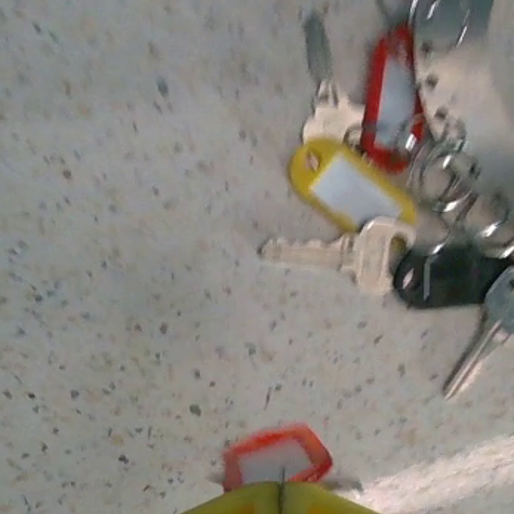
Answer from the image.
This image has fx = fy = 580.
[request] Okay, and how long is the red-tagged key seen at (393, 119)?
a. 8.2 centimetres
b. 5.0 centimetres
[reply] b
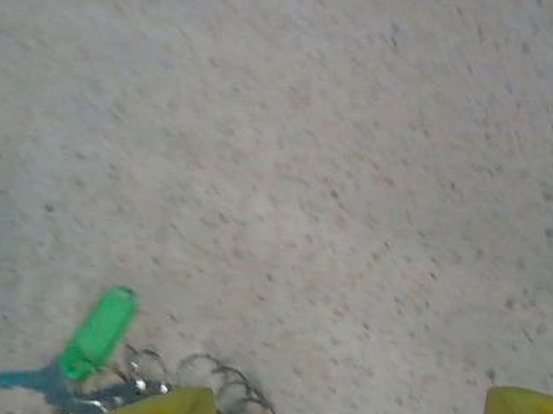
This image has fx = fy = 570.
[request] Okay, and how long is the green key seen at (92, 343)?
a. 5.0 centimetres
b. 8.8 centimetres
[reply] a
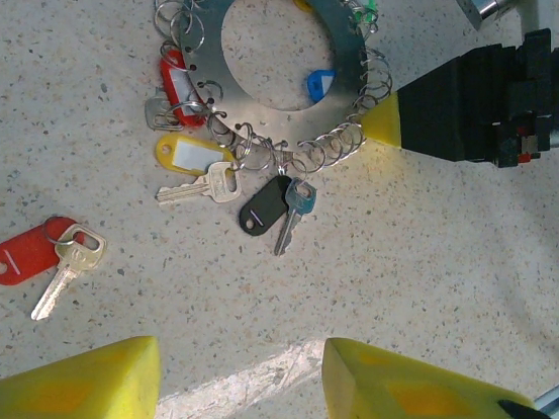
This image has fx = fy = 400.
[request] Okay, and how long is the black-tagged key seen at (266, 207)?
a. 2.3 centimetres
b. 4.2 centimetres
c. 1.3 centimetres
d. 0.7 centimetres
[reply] b
